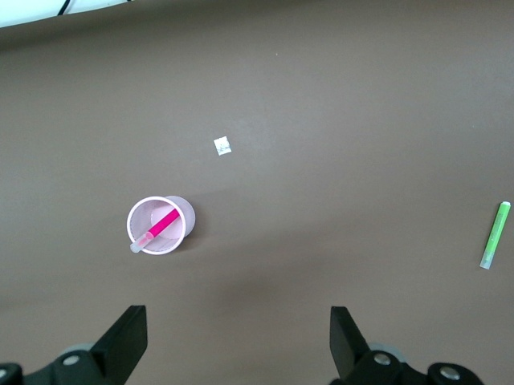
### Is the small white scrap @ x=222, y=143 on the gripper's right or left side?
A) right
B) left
B

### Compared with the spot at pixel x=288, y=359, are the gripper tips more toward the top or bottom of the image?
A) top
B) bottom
A

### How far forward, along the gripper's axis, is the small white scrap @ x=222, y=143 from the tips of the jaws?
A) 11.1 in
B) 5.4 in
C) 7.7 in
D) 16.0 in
D

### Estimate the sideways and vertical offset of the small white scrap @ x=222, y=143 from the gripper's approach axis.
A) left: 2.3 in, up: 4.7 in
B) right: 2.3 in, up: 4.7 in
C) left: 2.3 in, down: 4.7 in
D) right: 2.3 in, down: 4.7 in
A

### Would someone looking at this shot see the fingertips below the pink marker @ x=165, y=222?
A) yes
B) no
A

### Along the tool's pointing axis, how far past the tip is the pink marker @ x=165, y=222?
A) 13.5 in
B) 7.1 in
A

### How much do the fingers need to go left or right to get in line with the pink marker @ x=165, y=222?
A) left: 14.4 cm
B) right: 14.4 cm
A

